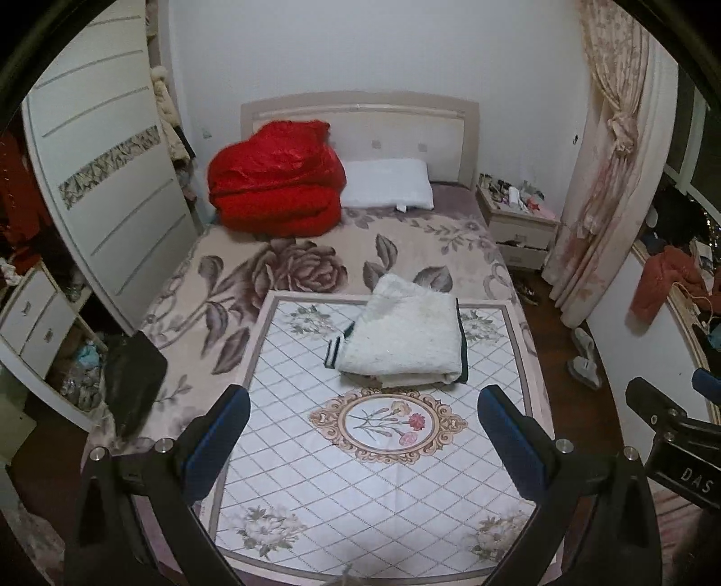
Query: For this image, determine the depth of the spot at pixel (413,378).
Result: 66.0cm
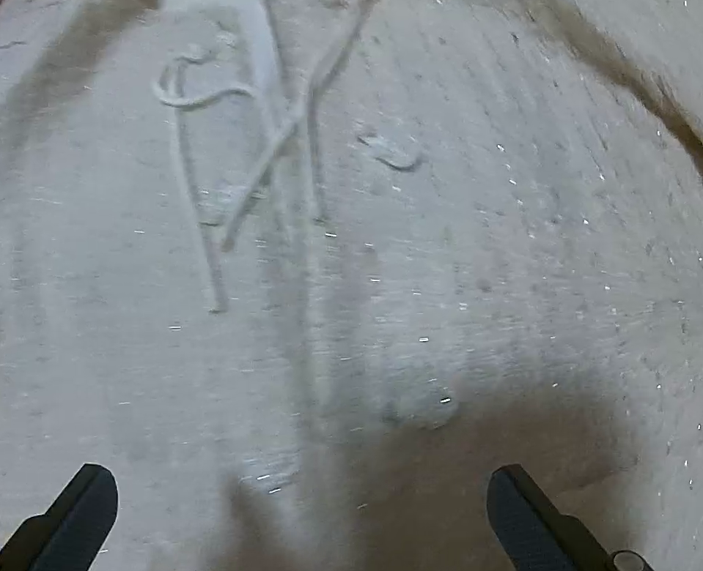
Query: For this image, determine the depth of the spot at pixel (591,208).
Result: 16.8cm
